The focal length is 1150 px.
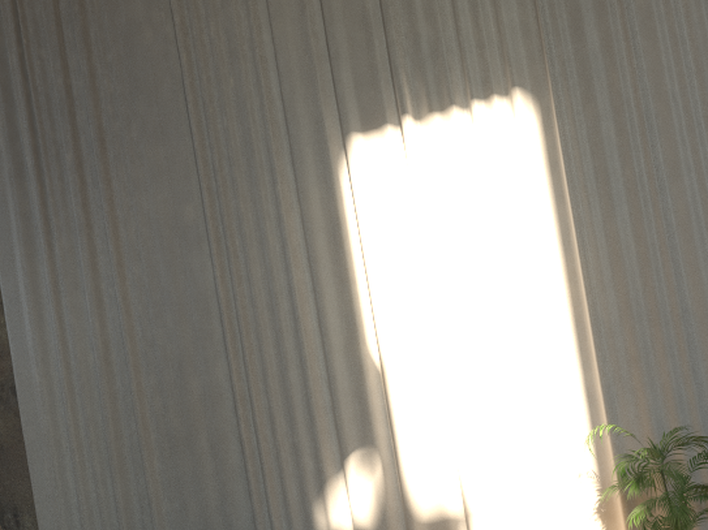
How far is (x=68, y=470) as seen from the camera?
11949 millimetres

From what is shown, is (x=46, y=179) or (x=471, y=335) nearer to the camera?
(x=471, y=335)

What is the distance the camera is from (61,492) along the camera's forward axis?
11861 millimetres

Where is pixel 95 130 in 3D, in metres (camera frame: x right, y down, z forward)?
(-2.56, -1.30, 12.00)

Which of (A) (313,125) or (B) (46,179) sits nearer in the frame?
(A) (313,125)

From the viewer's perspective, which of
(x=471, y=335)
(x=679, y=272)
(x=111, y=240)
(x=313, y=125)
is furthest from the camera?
(x=111, y=240)

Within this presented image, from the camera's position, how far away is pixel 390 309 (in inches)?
416

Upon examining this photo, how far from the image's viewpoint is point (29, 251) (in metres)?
12.3

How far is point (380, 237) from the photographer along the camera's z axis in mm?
10683

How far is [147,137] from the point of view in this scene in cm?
1177

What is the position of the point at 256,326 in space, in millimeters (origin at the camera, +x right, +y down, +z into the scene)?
(-935, 592, 11109)

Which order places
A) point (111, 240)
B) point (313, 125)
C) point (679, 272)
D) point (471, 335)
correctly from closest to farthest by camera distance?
1. point (679, 272)
2. point (471, 335)
3. point (313, 125)
4. point (111, 240)

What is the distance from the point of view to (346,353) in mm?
10718

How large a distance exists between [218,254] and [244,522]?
8.57 feet

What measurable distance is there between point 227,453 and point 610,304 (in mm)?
3990

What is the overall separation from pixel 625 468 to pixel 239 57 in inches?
212

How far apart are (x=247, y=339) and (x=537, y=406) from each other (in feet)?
9.63

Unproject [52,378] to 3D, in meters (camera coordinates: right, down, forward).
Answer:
(-3.13, 1.19, 12.09)

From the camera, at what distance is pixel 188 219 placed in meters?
11.5

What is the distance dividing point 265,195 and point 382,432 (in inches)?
99.6

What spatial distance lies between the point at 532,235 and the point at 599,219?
0.60 meters

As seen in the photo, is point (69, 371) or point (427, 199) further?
point (69, 371)

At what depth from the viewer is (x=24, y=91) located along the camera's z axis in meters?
12.4
